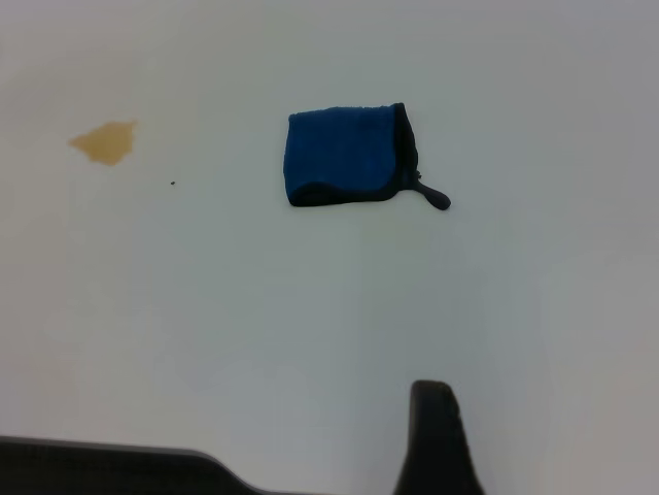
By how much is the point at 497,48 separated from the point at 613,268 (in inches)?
11.00

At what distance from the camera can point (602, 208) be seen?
56.7cm

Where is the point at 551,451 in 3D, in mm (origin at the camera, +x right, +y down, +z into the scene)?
(166, 144, 460)

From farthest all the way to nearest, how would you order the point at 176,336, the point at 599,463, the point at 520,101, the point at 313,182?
the point at 520,101, the point at 313,182, the point at 176,336, the point at 599,463

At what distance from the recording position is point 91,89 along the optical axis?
668mm

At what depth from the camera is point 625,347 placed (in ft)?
1.638

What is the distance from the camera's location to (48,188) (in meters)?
0.602

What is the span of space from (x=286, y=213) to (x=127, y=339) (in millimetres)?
176

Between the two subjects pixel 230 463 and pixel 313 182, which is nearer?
pixel 230 463

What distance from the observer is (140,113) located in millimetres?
647

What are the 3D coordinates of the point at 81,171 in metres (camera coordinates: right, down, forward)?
(-0.234, -0.079, 0.611)

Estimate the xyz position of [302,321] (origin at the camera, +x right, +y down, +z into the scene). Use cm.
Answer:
(-1.8, 5.7, 52.0)

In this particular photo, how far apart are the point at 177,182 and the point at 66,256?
120 mm

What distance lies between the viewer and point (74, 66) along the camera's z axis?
2.252 ft

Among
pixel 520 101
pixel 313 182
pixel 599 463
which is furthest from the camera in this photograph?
pixel 520 101

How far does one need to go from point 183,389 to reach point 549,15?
559mm

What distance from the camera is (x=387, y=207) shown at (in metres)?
0.576

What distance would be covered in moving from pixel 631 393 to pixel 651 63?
1.217 feet

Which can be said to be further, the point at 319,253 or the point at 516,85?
the point at 516,85

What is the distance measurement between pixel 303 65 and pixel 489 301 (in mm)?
328

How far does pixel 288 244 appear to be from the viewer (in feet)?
1.832

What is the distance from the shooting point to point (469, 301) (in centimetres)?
52.3

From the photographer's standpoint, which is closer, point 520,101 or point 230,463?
point 230,463
